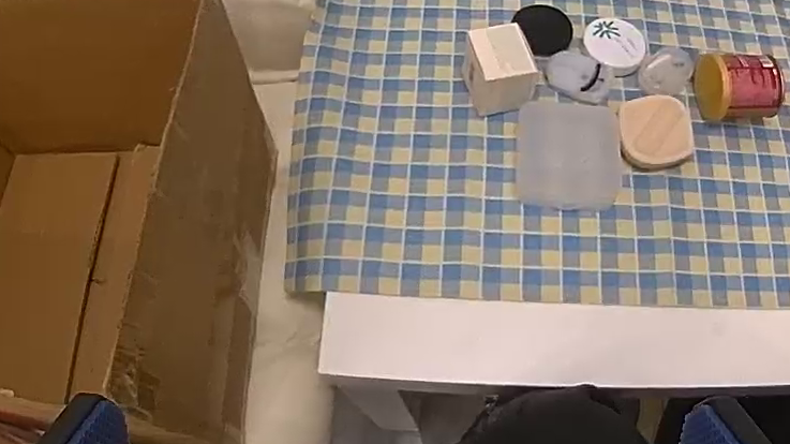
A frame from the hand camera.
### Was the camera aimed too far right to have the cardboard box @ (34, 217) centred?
Yes.

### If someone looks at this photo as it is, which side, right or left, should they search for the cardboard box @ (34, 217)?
Left.

